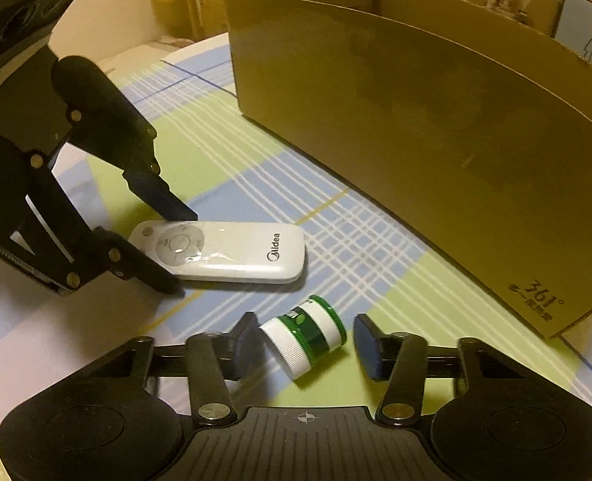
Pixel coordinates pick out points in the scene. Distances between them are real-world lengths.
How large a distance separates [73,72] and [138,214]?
117 mm

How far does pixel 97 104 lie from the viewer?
14.5 centimetres

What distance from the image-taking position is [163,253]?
0.177 m

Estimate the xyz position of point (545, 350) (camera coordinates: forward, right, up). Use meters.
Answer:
(0.144, 0.159, -0.070)

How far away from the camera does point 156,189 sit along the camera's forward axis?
0.576 ft

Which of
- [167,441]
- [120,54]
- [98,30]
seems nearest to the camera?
[167,441]

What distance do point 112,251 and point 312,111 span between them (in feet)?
0.511

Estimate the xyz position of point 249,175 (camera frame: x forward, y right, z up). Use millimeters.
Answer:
(238, -36, 50)

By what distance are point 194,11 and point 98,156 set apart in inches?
54.03

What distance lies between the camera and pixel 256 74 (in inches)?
9.05

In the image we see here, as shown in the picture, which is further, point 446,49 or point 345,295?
point 345,295

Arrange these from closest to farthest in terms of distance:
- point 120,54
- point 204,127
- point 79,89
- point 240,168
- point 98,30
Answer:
point 79,89, point 240,168, point 204,127, point 98,30, point 120,54

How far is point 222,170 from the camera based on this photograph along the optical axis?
0.243 meters

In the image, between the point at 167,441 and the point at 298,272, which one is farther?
the point at 298,272

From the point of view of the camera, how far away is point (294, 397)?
0.141m

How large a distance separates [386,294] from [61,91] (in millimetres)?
224

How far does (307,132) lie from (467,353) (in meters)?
0.194

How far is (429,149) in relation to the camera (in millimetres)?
150

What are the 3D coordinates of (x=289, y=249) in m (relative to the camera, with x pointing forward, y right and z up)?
(0.179, -0.004, -0.005)

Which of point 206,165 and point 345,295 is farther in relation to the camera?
point 206,165

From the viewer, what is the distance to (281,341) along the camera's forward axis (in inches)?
5.15

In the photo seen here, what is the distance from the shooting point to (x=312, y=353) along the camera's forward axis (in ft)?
0.437

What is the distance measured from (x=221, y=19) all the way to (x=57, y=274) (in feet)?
4.340
